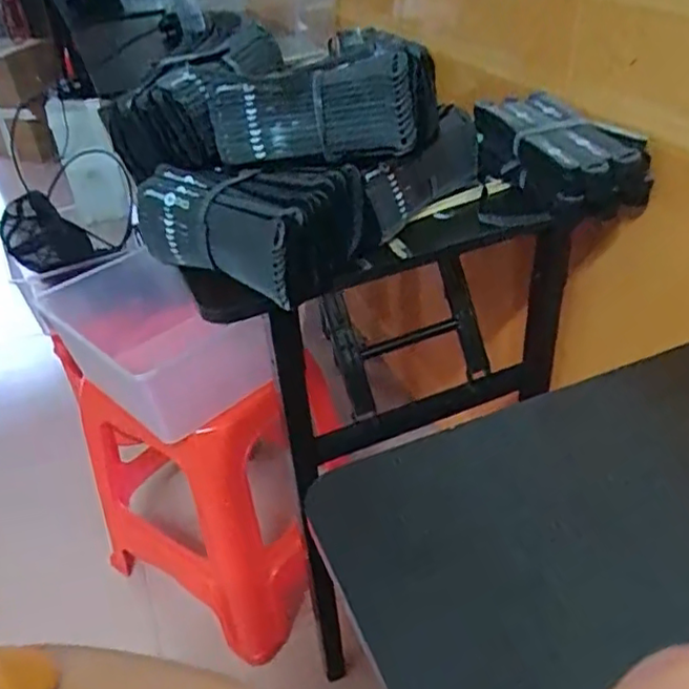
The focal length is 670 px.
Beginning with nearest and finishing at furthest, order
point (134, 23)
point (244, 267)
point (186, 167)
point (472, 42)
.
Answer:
point (244, 267), point (186, 167), point (472, 42), point (134, 23)

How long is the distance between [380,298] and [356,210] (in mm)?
943

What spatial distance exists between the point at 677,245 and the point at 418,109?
39.0 centimetres

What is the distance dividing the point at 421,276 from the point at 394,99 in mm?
946

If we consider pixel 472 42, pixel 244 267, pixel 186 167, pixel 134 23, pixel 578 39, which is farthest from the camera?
pixel 134 23

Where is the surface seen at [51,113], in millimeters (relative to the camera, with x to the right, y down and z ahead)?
(-904, -713, 2063)

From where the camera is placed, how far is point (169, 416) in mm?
1029

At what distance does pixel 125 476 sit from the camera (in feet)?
4.01

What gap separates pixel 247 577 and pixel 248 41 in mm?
757

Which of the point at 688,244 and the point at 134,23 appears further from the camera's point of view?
the point at 134,23

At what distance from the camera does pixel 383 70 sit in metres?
0.63

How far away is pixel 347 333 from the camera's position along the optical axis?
787 millimetres

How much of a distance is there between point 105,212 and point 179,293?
1156 mm

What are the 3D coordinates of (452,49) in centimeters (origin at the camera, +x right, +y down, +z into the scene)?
(17.0, -46.5, 105.4)

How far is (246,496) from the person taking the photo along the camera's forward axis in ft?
3.21

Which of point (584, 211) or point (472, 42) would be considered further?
point (472, 42)

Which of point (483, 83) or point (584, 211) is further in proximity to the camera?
point (483, 83)

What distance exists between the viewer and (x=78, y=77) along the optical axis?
6.570ft

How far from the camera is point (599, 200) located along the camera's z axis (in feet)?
2.29

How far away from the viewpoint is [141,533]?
1.11 metres

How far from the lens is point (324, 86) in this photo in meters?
0.62

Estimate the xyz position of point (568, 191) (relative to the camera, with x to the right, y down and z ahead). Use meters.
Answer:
(0.231, -0.158, 0.688)

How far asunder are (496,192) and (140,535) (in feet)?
2.60
